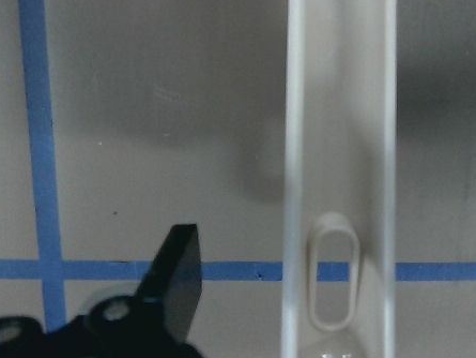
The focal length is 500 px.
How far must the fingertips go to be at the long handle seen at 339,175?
3.5 cm

